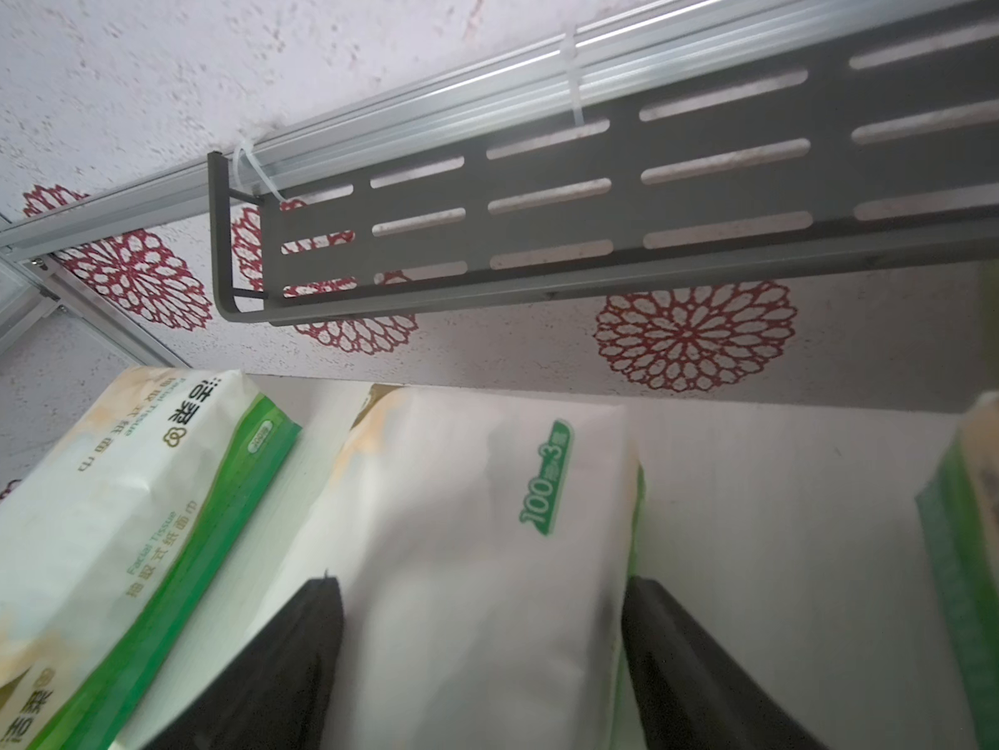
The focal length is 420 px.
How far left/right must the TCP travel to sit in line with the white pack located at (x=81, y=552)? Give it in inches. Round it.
Left by 6 in

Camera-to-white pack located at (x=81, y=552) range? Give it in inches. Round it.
6 in

